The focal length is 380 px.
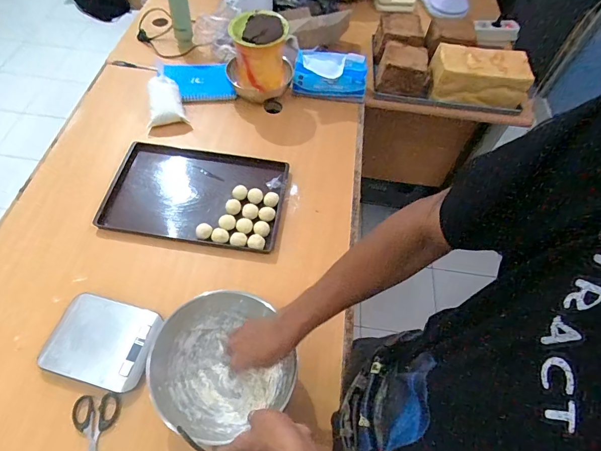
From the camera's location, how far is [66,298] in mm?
671

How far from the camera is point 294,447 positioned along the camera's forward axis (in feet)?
1.406

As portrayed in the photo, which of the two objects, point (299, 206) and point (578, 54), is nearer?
point (299, 206)

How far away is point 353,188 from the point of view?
2.813ft

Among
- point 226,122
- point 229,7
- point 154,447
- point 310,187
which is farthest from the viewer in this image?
point 229,7

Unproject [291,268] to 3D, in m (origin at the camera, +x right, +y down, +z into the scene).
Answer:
(-0.020, 0.084, 0.746)

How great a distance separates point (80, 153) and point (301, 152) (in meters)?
0.501

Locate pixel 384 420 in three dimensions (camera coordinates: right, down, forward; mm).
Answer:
(91, 213, 412)

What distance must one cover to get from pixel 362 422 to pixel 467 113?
891 mm

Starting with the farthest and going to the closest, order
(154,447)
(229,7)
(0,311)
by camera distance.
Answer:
1. (229,7)
2. (0,311)
3. (154,447)

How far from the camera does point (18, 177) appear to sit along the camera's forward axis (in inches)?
63.54

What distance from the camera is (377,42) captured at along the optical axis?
1107 mm

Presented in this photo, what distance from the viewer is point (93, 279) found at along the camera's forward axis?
695mm

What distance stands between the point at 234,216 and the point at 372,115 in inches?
20.43

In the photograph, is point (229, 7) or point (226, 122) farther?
point (229, 7)

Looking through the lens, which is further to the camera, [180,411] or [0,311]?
[0,311]

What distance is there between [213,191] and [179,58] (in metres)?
0.499

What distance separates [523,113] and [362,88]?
436 millimetres

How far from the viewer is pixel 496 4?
127.4 centimetres

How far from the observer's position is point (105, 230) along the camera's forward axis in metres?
0.743

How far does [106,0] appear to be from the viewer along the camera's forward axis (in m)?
2.204

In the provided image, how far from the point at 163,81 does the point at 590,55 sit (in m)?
1.071

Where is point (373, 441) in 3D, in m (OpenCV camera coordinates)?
(0.078, 0.235, 0.409)
